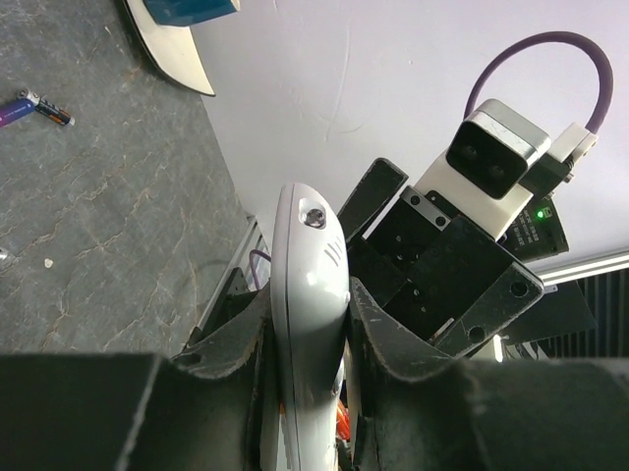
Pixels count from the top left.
For this image, determine the depth of pixel x=112, y=438. Measure in metres.

0.031 m

What distance separates pixel x=291, y=277 from the camera, in metres?

0.096 m

Where along the depth axis is pixel x=239, y=151, counting from the camera, in metres?

0.724 m

which is deeper pixel x=285, y=249 or pixel x=230, y=276

Pixel x=230, y=276

pixel x=58, y=237 vs pixel x=357, y=105, which is further away

Pixel x=357, y=105

Based on this photo, what's the distance between pixel x=239, y=151 and pixel x=357, y=105, in metres?

0.235 m

